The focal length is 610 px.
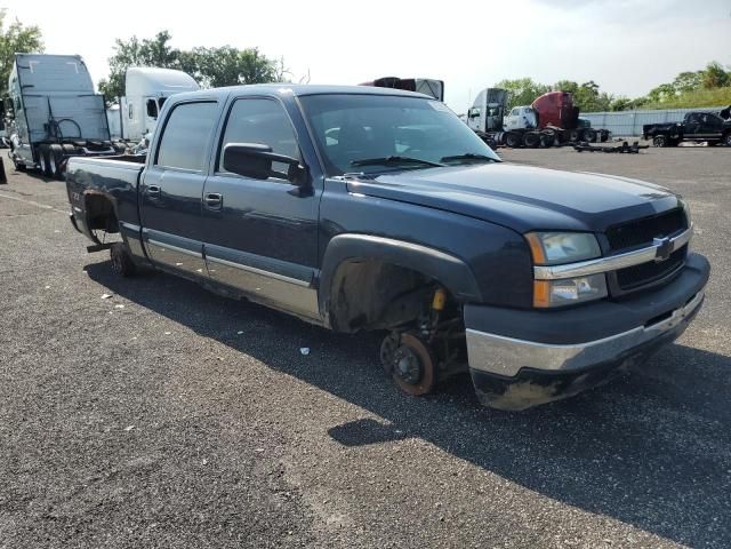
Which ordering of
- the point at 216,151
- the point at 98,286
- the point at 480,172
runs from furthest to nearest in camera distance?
the point at 98,286 → the point at 216,151 → the point at 480,172

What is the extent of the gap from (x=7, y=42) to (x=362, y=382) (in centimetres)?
6517

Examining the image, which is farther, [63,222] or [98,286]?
[63,222]

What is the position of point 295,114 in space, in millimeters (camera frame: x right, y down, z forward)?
(-455, -1033, 3938)

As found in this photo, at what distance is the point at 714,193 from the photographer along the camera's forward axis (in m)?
12.4

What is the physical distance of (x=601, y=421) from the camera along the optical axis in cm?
331

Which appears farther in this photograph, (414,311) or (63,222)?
(63,222)

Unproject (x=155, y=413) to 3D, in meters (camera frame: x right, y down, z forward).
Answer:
(-1.21, 0.80, 3.50)

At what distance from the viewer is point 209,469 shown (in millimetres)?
2930

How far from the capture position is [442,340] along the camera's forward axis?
348cm

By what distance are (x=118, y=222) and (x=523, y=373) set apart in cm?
441

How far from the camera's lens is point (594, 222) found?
2896mm

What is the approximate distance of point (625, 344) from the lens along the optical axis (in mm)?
2887

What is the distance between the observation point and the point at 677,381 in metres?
3.76

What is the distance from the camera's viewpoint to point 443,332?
11.4ft

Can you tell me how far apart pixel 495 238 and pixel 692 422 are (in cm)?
156

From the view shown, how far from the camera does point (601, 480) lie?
2785 mm

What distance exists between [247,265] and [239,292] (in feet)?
1.15

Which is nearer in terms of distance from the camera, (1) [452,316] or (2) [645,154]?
(1) [452,316]

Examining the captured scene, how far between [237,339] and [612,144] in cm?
3561

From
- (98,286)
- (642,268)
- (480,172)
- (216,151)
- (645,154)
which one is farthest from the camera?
(645,154)

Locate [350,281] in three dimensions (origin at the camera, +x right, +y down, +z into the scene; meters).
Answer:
(-0.09, 0.04, 3.66)

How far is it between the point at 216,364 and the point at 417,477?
1873 mm
